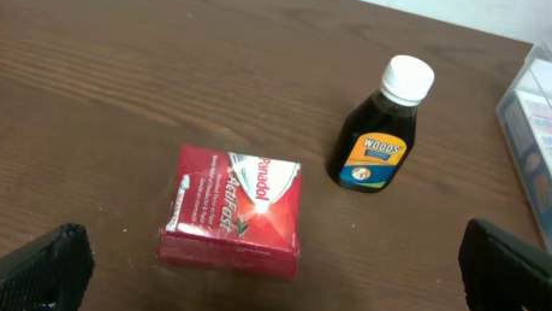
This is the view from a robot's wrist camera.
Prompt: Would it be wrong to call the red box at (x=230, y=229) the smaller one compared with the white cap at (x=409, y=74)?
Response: yes

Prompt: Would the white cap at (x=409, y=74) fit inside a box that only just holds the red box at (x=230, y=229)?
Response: yes

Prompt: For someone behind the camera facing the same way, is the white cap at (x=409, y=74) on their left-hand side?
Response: no

